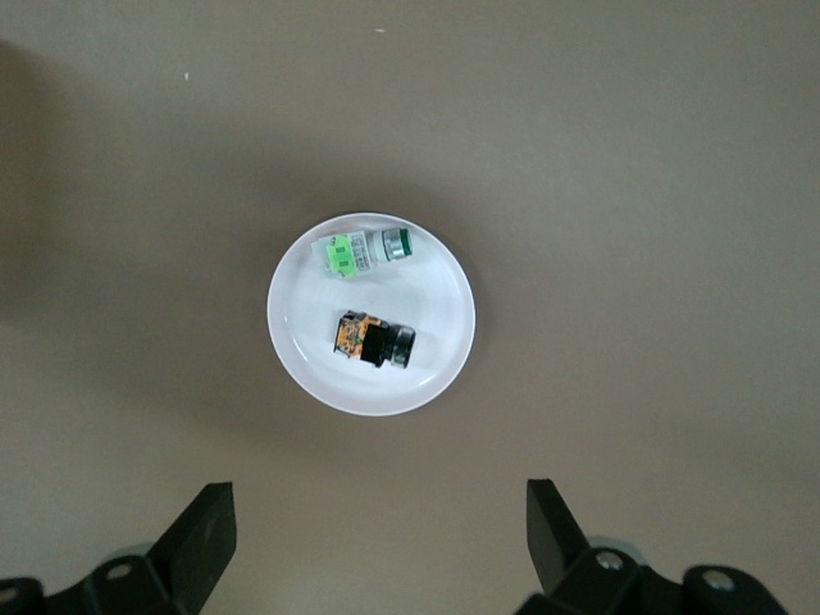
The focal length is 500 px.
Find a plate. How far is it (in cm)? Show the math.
Position in the image: (419, 291)
Endpoints: (297, 240), (445, 388)
Size in pixels = √((445 − 297)² + (388 − 240)²) = 209 px
Real size ≈ 18.5 cm
Distance = focal length × real size / size in pixels = 500 × 18.5 / 209 = 44.3 cm
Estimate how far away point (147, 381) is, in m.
0.490
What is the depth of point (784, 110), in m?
0.386
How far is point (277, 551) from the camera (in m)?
0.527
